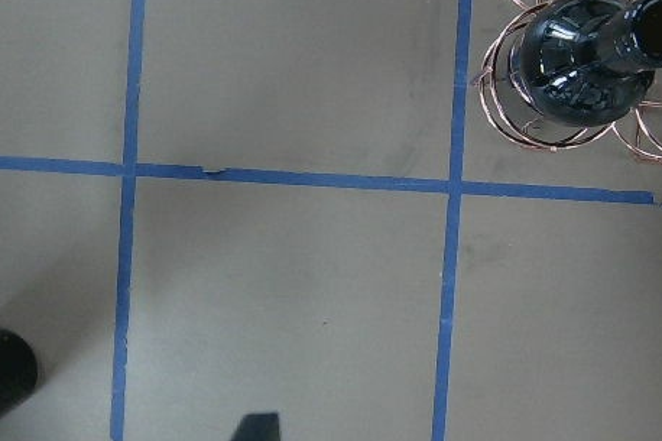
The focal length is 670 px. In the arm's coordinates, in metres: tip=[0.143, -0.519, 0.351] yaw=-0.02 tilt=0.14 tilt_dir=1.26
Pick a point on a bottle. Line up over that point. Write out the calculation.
Bottle: pixel (587, 57)
Where the gripper would land: (430, 262)
Error right in the picture ≈ 0.071 m
Error up in the picture ≈ 0.115 m
Picture right, in the arm's axes = (cos(yaw), sin(yaw)) = (cos(-0.02), sin(-0.02)) = (1.000, -0.020)
Picture up, in the arm's axes = (-sin(yaw), cos(yaw)) = (0.020, 1.000)
Move = error right × picture right + error up × picture up = 0.071 × (1.000, -0.020) + 0.115 × (0.020, 1.000) = (0.073, 0.114) m
Goal = tip + move = (0.143, -0.519) + (0.073, 0.114) = (0.216, -0.405) m
Distance to move = √(0.073² + 0.114²) = 0.135 m
Lined up to begin with (within 0.02 m)? 0.135 ≥ 0.02, so no
